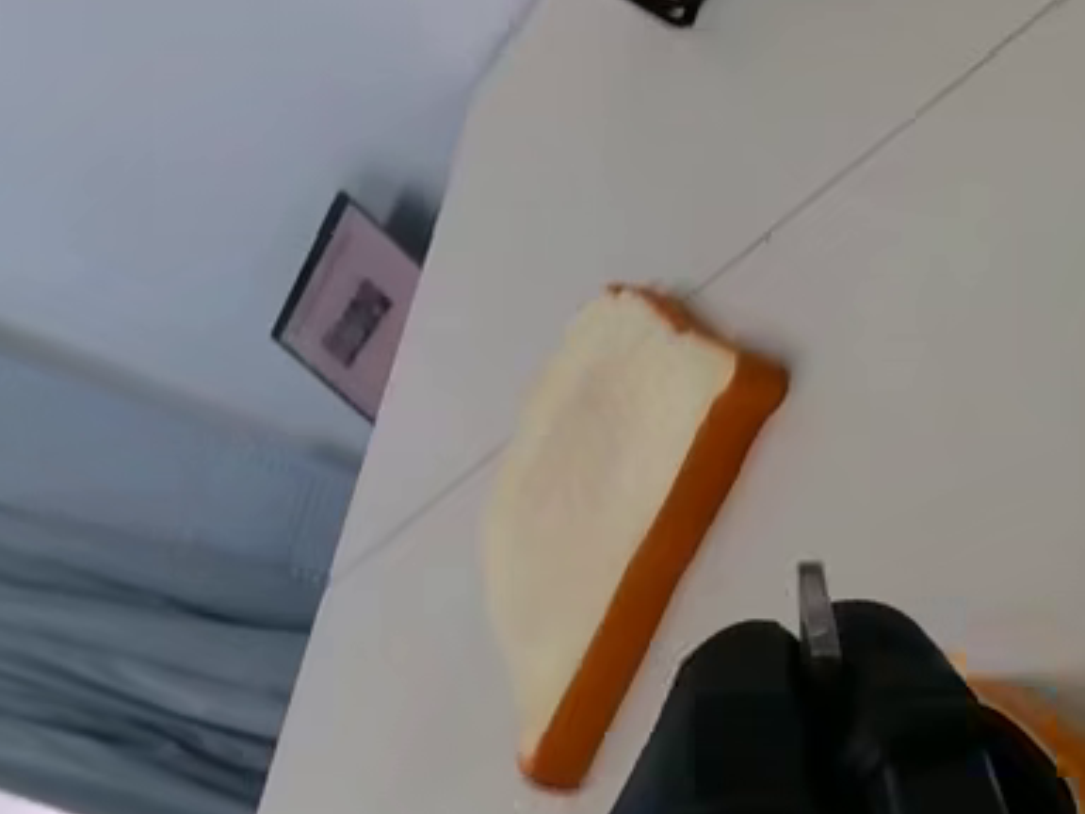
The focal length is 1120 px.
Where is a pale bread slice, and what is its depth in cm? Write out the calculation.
Position in the image: (642, 422)
Opposite edges: (512, 673), (695, 322)
Size in pixels = sqrt((695 - 512)^2 + (673 - 322)^2) = 396 px
True size: about 9.9 cm
Depth = focal length * true size / size in pixels = 1120 * 9.9 / 396 = 28.0 cm
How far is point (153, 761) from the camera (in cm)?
126.9
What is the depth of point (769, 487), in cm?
22.8
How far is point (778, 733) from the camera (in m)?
0.071
